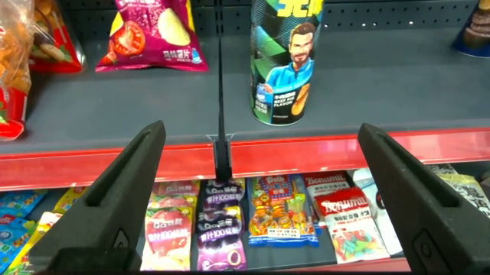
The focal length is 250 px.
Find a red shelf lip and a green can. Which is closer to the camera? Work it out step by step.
Red shelf lip: pixel (60, 169), depth ~ 26.1 cm
Green can: pixel (286, 19), depth ~ 20.2 cm
Compare the depths: 20.2 < 26.1
Answer: green can
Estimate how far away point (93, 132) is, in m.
0.27
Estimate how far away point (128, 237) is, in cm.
8.3
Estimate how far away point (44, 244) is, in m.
0.06
